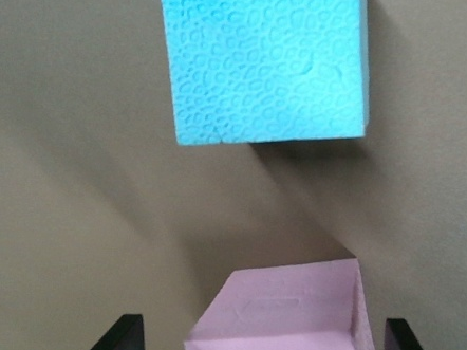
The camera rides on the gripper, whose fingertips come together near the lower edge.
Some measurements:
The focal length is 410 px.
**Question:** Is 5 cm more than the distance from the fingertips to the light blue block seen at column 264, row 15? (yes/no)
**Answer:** No

